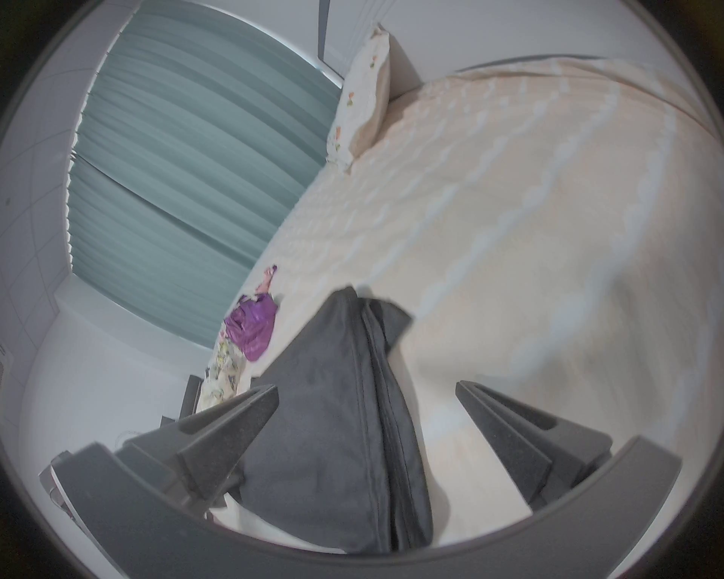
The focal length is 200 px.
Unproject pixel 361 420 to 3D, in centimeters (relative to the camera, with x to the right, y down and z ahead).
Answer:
(0.0, 9.2, 12.3)

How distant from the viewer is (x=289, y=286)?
42.7cm

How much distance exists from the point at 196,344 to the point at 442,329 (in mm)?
3241

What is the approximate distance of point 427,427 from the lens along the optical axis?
4.06 inches

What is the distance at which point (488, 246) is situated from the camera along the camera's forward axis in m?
0.125

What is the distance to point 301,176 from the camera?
132.4cm

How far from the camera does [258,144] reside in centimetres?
109.4

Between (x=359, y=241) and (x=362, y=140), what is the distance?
0.385 meters

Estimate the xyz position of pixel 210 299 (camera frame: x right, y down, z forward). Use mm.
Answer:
(-1661, 104, 1818)

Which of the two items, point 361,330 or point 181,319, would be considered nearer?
point 361,330

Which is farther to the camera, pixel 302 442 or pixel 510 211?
pixel 302 442

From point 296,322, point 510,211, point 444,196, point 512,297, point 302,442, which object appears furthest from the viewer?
point 296,322

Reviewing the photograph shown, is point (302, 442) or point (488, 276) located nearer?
point (488, 276)

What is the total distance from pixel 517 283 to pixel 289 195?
5.356ft

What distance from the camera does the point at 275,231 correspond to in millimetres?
1557

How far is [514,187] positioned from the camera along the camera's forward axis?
0.407ft

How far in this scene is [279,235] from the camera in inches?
38.43

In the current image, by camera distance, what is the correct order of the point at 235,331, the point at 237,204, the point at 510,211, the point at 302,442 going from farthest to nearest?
the point at 237,204 → the point at 235,331 → the point at 302,442 → the point at 510,211

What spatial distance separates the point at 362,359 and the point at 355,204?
298 millimetres

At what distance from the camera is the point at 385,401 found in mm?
125

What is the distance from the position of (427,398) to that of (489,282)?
85mm

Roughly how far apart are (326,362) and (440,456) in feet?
0.375

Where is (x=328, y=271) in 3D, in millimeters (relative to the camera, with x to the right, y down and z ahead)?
(-52, -29, 305)
